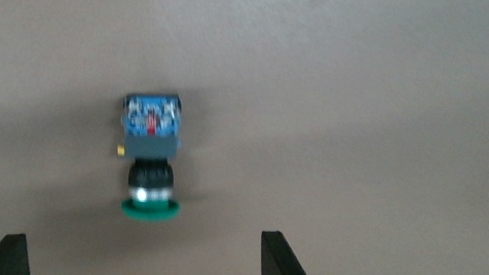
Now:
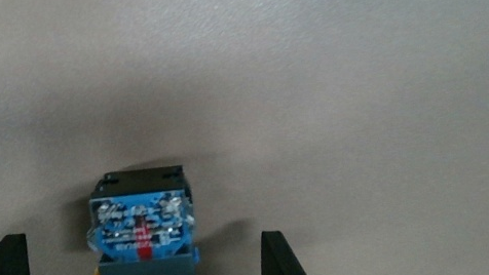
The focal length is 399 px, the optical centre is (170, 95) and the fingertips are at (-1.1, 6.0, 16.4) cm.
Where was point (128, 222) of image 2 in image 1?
[144, 113]
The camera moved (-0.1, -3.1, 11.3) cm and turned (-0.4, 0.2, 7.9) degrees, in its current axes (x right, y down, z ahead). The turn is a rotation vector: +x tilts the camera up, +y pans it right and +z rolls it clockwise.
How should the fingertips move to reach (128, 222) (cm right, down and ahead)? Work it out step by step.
In image 1: (144, 113)
Lens distortion: small
Without the rotation = (144, 113) rotated by (0.4, -0.2, -7.9) degrees = (145, 114)
Parallax in y = 114 - 222 = -108 px
Pixels from centre = 114 - 95 = 19 px
Depth = (focal length * move down - pixels from centre * move ahead) / parallax = (399 * (-3.1) - 19 * 11.3) / (-108) = (-1236.9 - 214.7) / (-108) = -1451.6 / (-108) = 13.4 cm
Right of the camera = (x - centre x) * depth / focal length = (128 - 170) * 13.4 / 399 = -1.4 cm
Down from the camera = (y - centre y) * depth / focal length = (222 - 95) * 13.4 / 399 = 4.3 cm
Offset = (right, down, depth) - fingertips = (-1.4, 4.3, 13.4) - (-1.1, 6.0, 16.4) = (-0.3, -1.7, -3.0) cm
Would closing now pinch that exact spot? no
